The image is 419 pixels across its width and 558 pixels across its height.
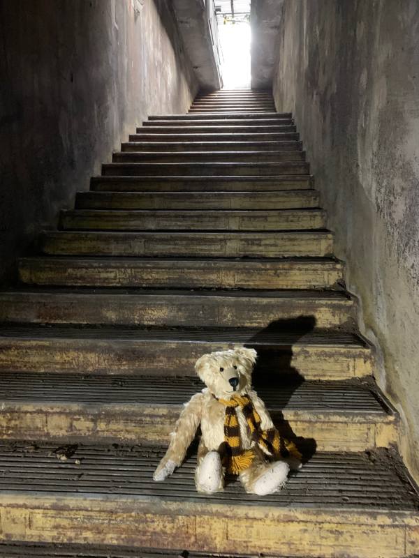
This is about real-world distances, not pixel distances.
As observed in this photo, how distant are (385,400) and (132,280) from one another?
67.0 inches

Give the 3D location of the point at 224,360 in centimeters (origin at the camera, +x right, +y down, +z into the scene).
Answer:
(6, 33, 165)

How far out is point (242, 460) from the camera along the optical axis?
160cm

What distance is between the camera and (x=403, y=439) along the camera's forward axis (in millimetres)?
1741

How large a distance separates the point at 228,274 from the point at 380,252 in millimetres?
1026

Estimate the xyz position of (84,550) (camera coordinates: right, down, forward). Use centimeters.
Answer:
(-46, 100, 153)

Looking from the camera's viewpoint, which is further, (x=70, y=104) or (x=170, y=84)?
(x=170, y=84)

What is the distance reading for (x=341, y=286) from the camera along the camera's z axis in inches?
106

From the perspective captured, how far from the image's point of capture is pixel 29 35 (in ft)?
9.61

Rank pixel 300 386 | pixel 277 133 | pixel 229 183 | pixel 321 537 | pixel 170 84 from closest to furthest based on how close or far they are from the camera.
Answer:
pixel 321 537 < pixel 300 386 < pixel 229 183 < pixel 277 133 < pixel 170 84

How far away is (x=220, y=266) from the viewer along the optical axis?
2762 mm

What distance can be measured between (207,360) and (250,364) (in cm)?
18

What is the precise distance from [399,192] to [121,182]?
284 centimetres

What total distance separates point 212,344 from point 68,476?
35.0 inches

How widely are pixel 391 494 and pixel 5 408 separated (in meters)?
1.67

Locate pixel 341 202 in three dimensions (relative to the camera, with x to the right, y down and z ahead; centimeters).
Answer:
(89, -51, 278)

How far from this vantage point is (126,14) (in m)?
5.35

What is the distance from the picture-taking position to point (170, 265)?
110 inches

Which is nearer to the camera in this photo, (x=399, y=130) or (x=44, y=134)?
(x=399, y=130)

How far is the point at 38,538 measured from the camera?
1574 millimetres

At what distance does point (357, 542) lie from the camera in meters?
1.49

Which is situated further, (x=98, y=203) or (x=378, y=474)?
(x=98, y=203)

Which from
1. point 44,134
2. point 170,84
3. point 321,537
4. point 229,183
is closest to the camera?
point 321,537
